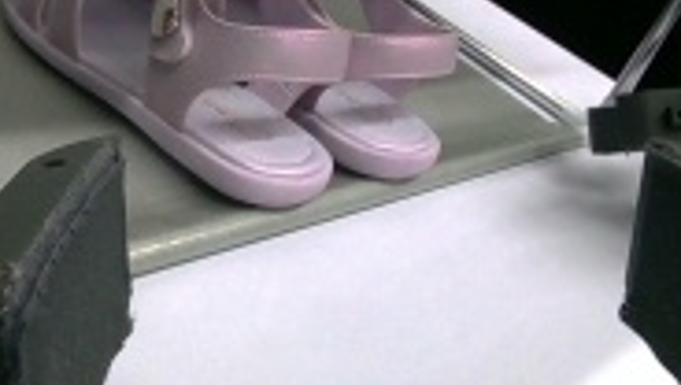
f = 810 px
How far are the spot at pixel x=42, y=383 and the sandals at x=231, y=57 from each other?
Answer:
About 0.188 metres.
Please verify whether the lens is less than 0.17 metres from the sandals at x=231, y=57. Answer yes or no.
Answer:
No.
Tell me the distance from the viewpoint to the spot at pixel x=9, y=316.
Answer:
About 0.070 metres.
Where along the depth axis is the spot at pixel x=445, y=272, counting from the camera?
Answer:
About 0.306 metres.
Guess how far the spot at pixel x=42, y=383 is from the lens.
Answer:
About 0.077 metres.
